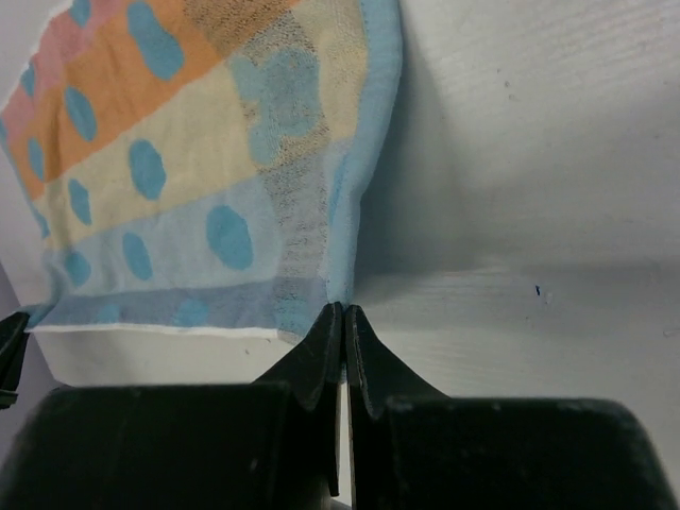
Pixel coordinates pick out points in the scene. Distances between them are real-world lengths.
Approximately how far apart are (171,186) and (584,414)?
0.299m

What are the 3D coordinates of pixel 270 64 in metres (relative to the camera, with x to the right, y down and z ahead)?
(-0.038, -0.096, 0.202)

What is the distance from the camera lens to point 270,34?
7.72 inches

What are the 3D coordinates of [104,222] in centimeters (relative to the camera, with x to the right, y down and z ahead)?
(-21.8, -3.5, 37.1)

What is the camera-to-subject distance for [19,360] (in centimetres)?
43.1

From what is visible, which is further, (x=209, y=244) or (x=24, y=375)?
(x=24, y=375)

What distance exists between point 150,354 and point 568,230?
1.319 ft

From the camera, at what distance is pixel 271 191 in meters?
0.227

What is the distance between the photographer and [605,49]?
127mm

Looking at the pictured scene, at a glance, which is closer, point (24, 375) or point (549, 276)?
point (549, 276)

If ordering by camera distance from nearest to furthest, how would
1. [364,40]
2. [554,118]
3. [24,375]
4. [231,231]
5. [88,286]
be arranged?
[554,118] → [364,40] → [231,231] → [88,286] → [24,375]

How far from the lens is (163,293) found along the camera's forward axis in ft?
1.107

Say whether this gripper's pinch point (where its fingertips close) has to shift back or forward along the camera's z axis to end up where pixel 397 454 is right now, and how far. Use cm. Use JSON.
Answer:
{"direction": "back", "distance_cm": 11.7}

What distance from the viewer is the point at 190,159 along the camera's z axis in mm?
265

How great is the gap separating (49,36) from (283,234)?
0.902 feet

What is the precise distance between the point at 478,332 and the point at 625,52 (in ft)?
0.381

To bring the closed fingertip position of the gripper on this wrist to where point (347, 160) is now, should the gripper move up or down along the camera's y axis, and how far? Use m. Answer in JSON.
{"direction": "up", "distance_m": 0.062}

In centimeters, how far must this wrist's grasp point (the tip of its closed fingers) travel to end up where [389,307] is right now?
6.8

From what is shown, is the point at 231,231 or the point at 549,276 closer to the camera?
the point at 549,276

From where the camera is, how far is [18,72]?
38.8 cm

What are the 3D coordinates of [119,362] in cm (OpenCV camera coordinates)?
(-26.9, 11.9, 48.6)

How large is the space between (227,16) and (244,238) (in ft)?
0.387

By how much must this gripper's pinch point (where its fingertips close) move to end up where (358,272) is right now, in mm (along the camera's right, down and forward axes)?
(7, -12, 68)

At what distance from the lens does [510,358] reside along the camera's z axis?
182mm

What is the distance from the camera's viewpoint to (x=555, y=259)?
157mm

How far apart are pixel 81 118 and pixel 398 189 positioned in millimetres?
292

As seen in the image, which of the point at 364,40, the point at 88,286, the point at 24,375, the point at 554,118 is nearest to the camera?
the point at 554,118
